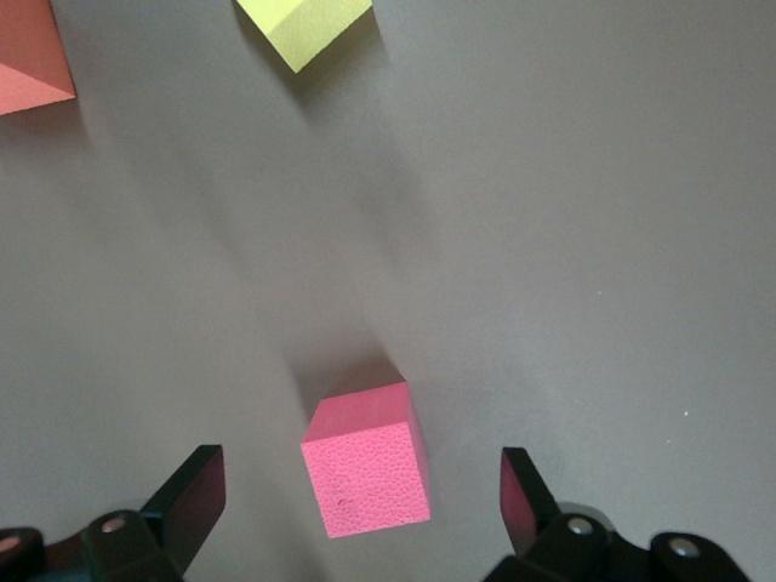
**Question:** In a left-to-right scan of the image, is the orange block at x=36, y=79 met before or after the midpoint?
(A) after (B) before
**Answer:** B

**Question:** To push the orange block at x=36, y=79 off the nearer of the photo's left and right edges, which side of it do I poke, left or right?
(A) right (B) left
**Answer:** A

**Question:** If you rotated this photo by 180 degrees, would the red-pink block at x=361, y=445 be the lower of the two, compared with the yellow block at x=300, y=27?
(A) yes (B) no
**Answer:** B

